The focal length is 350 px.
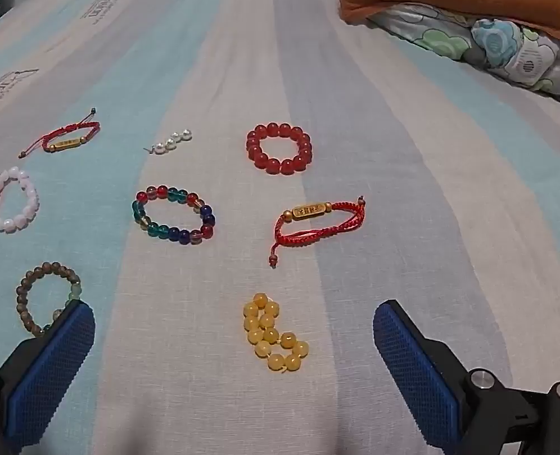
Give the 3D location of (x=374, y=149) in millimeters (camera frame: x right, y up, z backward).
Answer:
(106, 84, -368)

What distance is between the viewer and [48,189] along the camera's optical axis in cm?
27.8

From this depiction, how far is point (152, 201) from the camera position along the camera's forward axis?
281 millimetres

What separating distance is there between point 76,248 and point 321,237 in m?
0.20

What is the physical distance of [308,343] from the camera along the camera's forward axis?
216 mm

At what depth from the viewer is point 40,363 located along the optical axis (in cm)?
6.6

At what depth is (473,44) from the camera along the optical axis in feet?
2.23

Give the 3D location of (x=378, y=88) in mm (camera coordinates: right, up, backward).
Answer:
(160, 216, -500)

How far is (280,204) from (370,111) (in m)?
0.23

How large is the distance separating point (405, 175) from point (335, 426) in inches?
9.91

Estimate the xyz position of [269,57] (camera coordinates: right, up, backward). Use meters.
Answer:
(-0.012, 0.296, -0.556)

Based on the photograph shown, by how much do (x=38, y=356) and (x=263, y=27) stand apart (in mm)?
781

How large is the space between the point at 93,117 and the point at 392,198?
1.173ft

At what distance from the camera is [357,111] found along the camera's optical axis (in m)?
0.43

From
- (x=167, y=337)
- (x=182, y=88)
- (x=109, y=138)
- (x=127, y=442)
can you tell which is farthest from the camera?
(x=182, y=88)

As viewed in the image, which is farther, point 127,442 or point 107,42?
point 107,42

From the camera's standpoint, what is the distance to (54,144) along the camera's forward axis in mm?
312

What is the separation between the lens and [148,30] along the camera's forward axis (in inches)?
25.55

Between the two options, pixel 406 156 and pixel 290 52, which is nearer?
pixel 406 156

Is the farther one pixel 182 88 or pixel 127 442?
pixel 182 88

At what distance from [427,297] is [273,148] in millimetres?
208

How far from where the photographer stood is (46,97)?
1.362ft

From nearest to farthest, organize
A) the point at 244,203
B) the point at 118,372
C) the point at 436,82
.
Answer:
the point at 118,372, the point at 244,203, the point at 436,82
